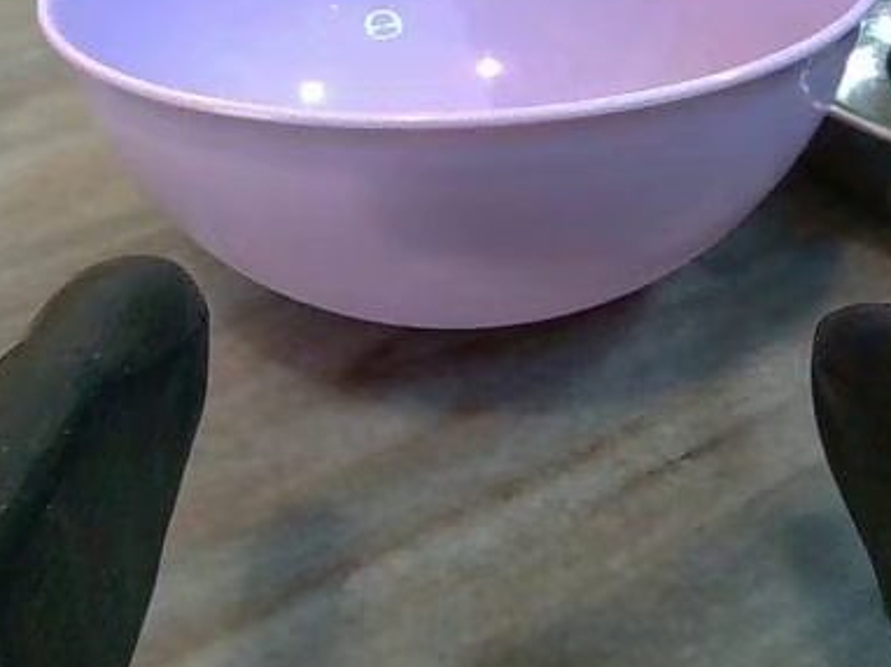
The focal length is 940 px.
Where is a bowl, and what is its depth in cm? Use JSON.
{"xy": [476, 85], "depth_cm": 22.4}
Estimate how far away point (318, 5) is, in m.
0.217
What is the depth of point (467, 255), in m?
0.130
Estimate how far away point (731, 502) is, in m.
0.143
